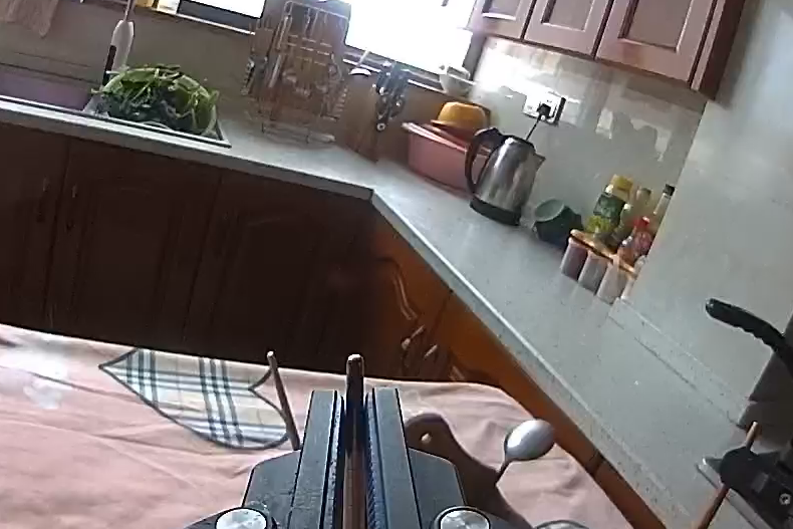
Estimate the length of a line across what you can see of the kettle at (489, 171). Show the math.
Real span: about 19.8 cm
Edges: (465, 161), (531, 188)
Apparent span = sqrt((531 - 465)^2 + (188 - 161)^2) = 71 px
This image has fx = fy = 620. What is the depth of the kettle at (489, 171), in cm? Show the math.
Depth = focal length * real span / apparent span = 620 * 19.8 / 71 = 172.9 cm
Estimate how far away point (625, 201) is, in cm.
137.5
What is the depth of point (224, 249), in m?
1.442
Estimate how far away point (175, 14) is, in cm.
170.0
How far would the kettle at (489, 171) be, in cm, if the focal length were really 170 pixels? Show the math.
Depth = focal length * real span / apparent span = 170 * 19.8 / 71 = 47.4 cm
